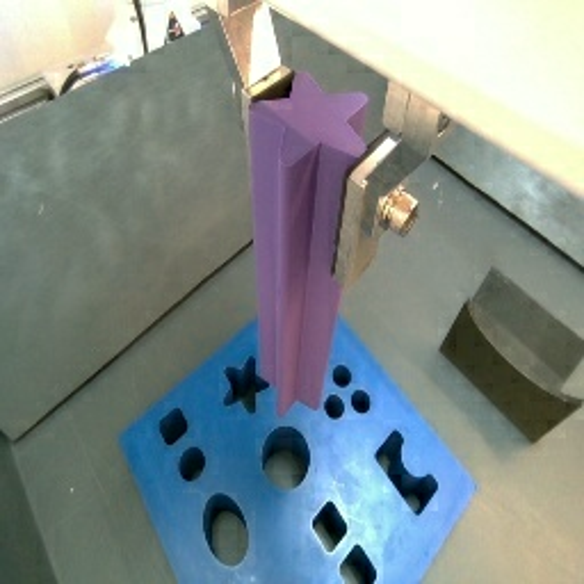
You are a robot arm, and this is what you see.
**Question:** What's the z-distance of the spot at (242,65) from the camera?
1) 7.1 centimeters
2) 12.5 centimeters
**Answer:** 2

**Question:** What distance separates the spot at (350,153) from the camera?
1) 21.4 centimeters
2) 39.5 centimeters
3) 11.6 centimeters
**Answer:** 3

**Question:** dist the spot at (23,274) to the spot at (580,220)?
1) 71.5 centimeters
2) 108.0 centimeters
3) 162.9 centimeters
4) 245.9 centimeters
**Answer:** 1

**Question:** camera to the spot at (167,441) distance pls
1) 16.6 centimeters
2) 34.3 centimeters
**Answer:** 2

